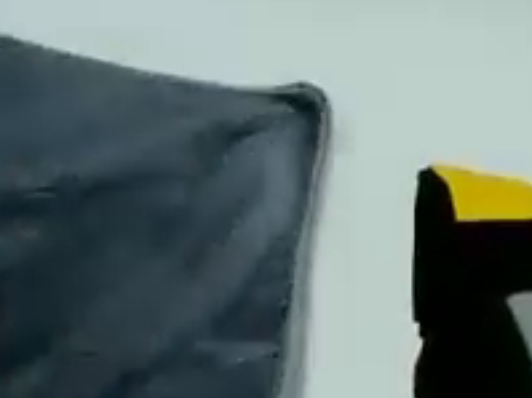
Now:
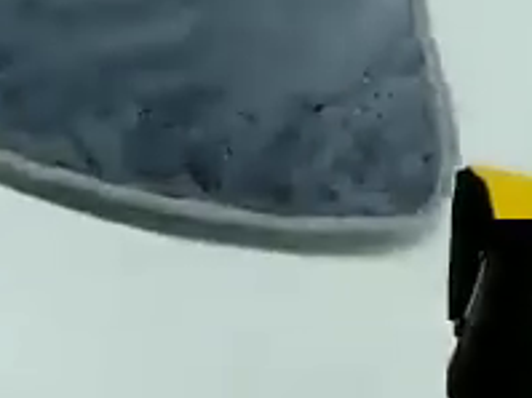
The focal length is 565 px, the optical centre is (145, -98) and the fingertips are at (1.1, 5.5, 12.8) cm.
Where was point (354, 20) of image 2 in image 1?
[226, 241]
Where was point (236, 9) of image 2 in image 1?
[97, 220]
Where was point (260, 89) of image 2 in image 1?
[91, 340]
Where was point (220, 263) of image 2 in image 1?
out of view
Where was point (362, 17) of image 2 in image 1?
[236, 238]
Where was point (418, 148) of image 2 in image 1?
out of view
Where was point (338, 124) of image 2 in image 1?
out of view
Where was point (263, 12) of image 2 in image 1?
[131, 219]
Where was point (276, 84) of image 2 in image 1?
[111, 333]
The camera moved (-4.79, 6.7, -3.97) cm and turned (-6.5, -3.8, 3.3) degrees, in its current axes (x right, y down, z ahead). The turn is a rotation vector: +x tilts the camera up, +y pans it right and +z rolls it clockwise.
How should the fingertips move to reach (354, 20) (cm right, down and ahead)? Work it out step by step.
Match in image 1: (226, 241)
Lens distortion: too large to triangulate
Estimated depth ~ 28.0 cm
Right of the camera ~ 11.1 cm
Down from the camera ~ 6.2 cm
From the fingertips = (right, down, depth) - fingertips = (11.1, 6.2, 28.0) - (1.1, 5.5, 12.8) = (10.0, 0.7, 15.2) cm
Would closing now pinch that exact spot? no
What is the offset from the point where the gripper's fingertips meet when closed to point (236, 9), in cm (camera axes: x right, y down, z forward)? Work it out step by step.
Match in image 1: (97, 220)
Lens distortion: too large to triangulate
Estimated depth ~ 29.4 cm
Right of the camera ~ 4.9 cm
Down from the camera ~ 5.7 cm
From the fingertips = (right, down, depth) - fingertips = (4.9, 5.7, 29.4) - (1.1, 5.5, 12.8) = (3.8, 0.2, 16.6) cm
Would closing now pinch that exact spot? no
